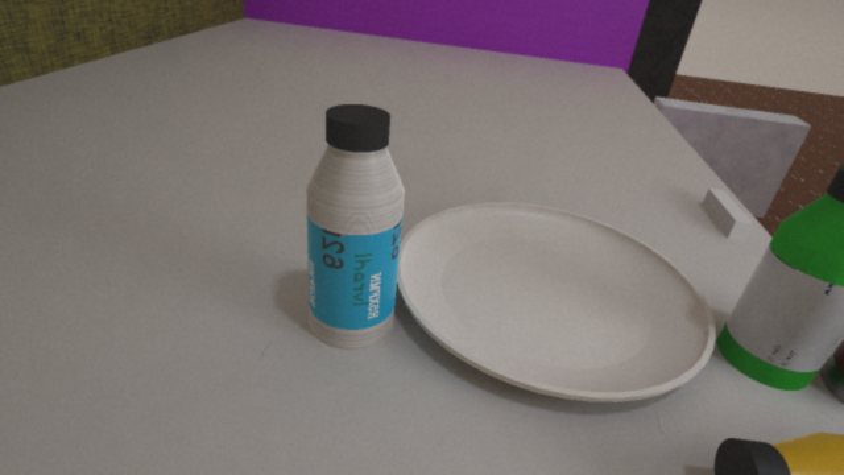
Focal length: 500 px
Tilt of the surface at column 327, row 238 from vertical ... 0°
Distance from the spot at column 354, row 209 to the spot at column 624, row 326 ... 193 millimeters
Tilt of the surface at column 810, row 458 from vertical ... 70°
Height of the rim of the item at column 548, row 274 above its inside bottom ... 15 millimeters
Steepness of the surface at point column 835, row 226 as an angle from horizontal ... 63°
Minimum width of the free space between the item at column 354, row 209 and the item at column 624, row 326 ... 5 millimeters
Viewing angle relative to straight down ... 59°
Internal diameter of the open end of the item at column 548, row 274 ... 197 millimeters
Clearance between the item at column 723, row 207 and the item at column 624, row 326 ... 110 millimeters
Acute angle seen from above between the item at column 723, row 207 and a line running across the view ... 82°
